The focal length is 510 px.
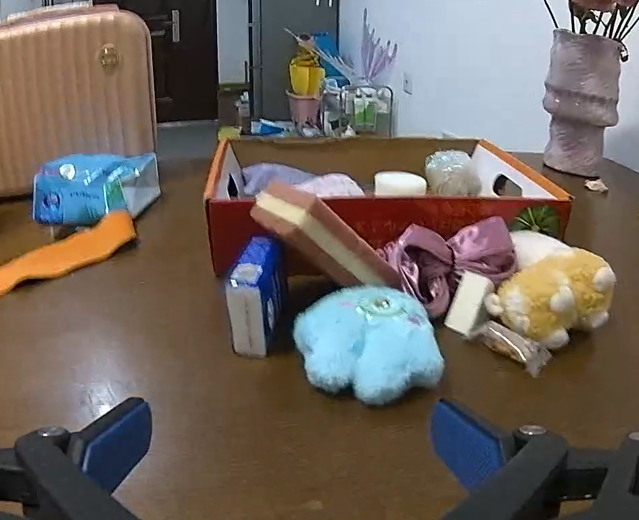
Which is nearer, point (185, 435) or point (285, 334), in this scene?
point (185, 435)

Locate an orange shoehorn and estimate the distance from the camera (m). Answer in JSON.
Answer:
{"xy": [24, 269], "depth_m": 0.413}

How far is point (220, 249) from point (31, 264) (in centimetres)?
19.8

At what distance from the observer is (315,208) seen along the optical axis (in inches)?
12.07

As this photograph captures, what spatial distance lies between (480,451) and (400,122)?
7.038 feet

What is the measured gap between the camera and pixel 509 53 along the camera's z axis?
50.29 inches

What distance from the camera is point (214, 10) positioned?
4215 millimetres

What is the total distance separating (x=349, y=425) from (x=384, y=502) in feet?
0.183

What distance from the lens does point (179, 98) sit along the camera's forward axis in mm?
4502

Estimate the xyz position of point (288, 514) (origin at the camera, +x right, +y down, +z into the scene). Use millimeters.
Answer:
(-13, 118, 213)

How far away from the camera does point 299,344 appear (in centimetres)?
30.5

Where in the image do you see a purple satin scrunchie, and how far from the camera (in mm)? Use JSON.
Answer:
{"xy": [443, 254], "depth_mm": 368}

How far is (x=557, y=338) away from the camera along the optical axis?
0.318 meters

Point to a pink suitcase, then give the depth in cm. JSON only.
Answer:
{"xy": [46, 98], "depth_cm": 54.7}

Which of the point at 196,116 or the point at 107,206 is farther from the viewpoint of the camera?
the point at 196,116

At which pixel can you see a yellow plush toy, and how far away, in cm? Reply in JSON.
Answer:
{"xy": [553, 294], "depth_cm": 31.2}

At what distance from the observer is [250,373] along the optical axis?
1.009 feet

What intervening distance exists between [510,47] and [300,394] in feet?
4.303

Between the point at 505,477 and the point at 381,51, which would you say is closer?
the point at 505,477

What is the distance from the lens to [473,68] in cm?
148.0

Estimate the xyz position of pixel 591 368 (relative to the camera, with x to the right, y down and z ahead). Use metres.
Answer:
(0.191, 0.073, 0.311)

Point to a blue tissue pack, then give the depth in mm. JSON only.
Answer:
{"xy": [255, 294], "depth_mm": 302}

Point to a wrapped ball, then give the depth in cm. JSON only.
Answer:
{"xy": [451, 171], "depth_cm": 56.8}
